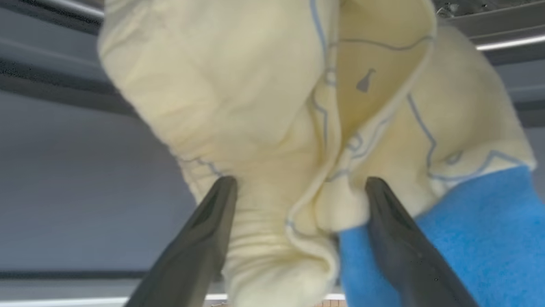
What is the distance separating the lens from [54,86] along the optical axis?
0.113 m

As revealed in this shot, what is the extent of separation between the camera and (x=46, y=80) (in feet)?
0.366

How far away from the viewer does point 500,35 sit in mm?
119

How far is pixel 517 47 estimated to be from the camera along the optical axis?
0.377 feet

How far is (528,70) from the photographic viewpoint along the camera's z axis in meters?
0.113

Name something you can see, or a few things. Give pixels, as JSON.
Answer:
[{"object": "blue band", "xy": [516, 258]}]

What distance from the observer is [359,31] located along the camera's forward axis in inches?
4.45

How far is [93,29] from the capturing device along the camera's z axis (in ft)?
0.400
